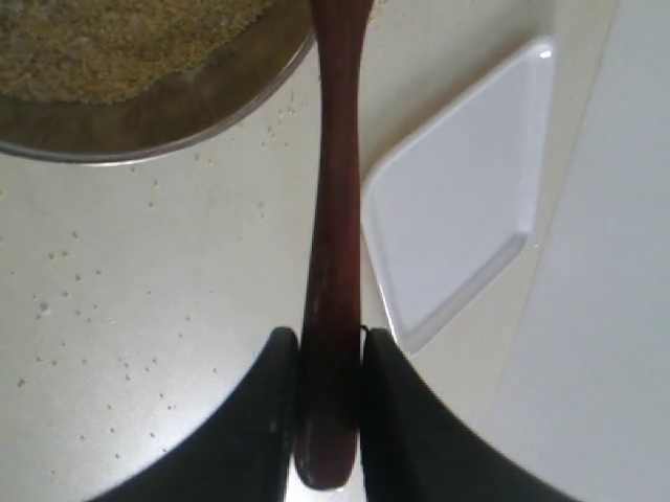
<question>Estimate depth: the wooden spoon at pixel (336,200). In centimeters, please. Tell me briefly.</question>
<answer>The camera is 11.0 cm from the wooden spoon at pixel (336,200).</answer>
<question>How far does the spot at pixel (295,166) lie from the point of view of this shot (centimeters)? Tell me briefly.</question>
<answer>It's about 28.2 cm away.</answer>
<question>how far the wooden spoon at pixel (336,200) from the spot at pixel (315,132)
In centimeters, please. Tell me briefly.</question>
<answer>About 17.6 cm.</answer>
